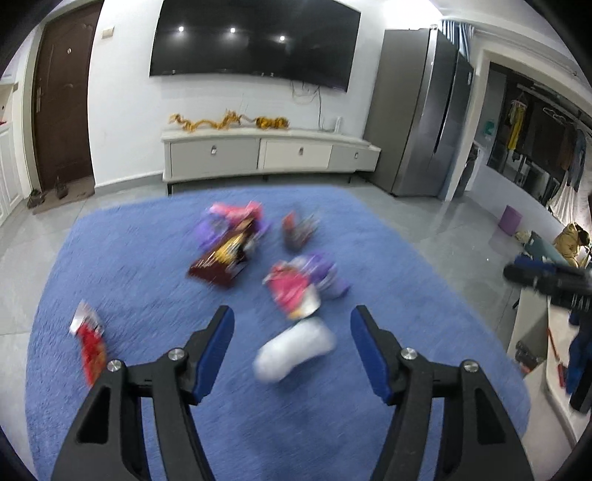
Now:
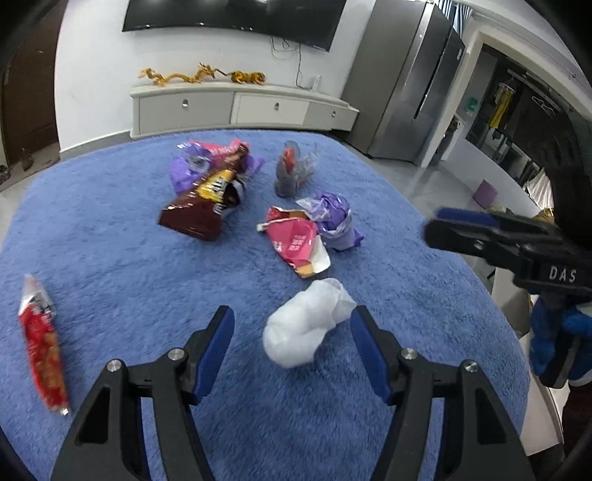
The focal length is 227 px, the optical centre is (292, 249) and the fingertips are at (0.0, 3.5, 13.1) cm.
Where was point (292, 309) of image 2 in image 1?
[277, 343]
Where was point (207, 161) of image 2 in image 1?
[225, 224]
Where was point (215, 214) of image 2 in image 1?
[228, 272]
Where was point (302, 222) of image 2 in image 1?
[295, 278]
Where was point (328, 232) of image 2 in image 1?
[315, 285]
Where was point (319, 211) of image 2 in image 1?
[307, 269]
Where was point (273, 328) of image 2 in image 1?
[264, 353]
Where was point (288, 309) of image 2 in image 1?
[274, 343]
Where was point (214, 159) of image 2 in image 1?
[231, 222]
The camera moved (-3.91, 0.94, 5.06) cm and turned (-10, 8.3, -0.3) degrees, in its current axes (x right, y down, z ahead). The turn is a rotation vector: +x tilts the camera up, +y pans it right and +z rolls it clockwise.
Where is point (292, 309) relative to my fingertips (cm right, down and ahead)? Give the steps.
Same point in image 1: (277, 343)
Lens distortion: small
Without the rotation = (277, 343) rotated by (10, -8.3, 0.3) degrees = (245, 300)
Disparity in x = 245 - 292 = -47 px
Pixels from centre = 245 - 292 = -47 px
Depth = (focal length * move right - pixels from centre * move ahead) / disparity = (227 * (-3.91) - (-47) * 5.06) / (-47) = (-887.57 - (-237.82)) / (-47) = -649.75 / (-47) = 13.8 cm
Right of the camera = (x - centre x) * depth / focal length = (292 - 292) * 13.8 / 227 = 0.0 cm
Down from the camera = (y - centre y) * depth / focal length = (309 - 249) * 13.8 / 227 = 3.6 cm
Offset = (right, down, depth) - fingertips = (0.0, 3.6, 13.8) - (0.0, 3.5, 13.1) = (0.0, 0.1, 0.7) cm
If I closed now, would that point be between the fingertips? maybe
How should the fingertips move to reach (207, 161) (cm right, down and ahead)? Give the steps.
Same point in image 1: (225, 224)
Lens distortion: too large to triangulate
Estimated depth ≈ 18.5 cm
Right of the camera ≈ -7.8 cm
Down from the camera ≈ -8.0 cm
Offset = (right, down, depth) - fingertips = (-7.8, -8.0, 18.5) - (0.0, 3.5, 13.1) = (-7.8, -11.5, 5.4) cm
If I closed now, would that point be between the fingertips? no
